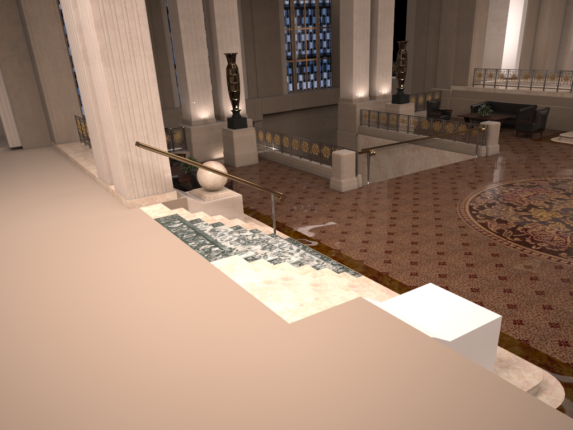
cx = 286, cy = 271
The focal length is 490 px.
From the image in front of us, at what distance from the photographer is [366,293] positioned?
555 cm

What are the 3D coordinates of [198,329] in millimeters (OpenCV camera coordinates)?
(-725, 476, 4056)

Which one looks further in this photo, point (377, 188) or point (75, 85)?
point (75, 85)

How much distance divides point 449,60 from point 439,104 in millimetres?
2360

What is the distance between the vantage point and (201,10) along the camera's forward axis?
12.9 metres

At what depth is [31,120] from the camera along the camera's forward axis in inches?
460

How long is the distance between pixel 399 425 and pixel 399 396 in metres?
0.27

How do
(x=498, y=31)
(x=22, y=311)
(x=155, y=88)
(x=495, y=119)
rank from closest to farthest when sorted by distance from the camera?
(x=22, y=311)
(x=155, y=88)
(x=495, y=119)
(x=498, y=31)

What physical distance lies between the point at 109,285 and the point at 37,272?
0.99m

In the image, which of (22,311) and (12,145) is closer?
(22,311)

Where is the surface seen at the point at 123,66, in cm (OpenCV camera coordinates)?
(-213, -268, 645)

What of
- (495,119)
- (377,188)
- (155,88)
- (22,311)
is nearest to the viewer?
(22,311)

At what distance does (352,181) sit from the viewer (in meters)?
10.7

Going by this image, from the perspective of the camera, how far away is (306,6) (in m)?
22.4

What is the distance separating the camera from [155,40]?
18842 millimetres

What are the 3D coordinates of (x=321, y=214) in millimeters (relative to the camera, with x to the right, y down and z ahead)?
(668, -1086, 9414)

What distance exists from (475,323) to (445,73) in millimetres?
17178

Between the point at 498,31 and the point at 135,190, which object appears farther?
the point at 498,31

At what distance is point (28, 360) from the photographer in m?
3.77

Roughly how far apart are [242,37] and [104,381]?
20.2m

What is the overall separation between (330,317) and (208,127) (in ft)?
35.9

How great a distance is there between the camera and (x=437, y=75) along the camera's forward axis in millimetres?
19070

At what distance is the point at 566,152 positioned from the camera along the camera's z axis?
12.9 m
